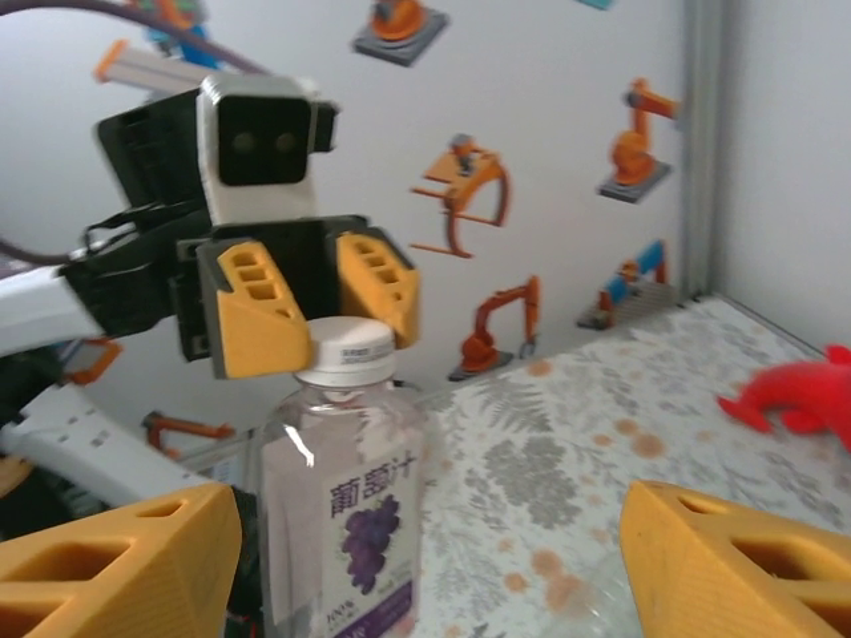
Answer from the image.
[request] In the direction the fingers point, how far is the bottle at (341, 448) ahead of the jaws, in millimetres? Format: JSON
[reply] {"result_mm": 86}
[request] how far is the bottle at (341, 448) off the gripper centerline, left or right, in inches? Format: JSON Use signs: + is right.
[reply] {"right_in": -1.3}
